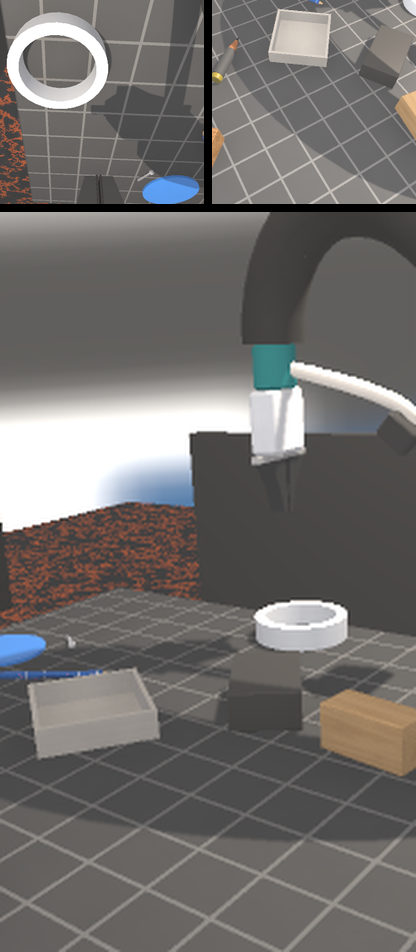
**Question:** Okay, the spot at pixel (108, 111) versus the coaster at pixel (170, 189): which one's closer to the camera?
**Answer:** spot at pixel (108, 111)

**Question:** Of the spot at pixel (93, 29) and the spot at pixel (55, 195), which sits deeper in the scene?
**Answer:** spot at pixel (55, 195)

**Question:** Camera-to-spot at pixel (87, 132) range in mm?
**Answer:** 312

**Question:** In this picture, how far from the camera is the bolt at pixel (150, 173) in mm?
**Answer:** 378

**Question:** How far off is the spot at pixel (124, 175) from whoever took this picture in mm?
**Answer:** 391

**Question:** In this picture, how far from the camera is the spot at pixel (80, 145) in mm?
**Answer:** 330

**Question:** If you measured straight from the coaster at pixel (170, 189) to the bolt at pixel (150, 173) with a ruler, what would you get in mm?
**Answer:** 74

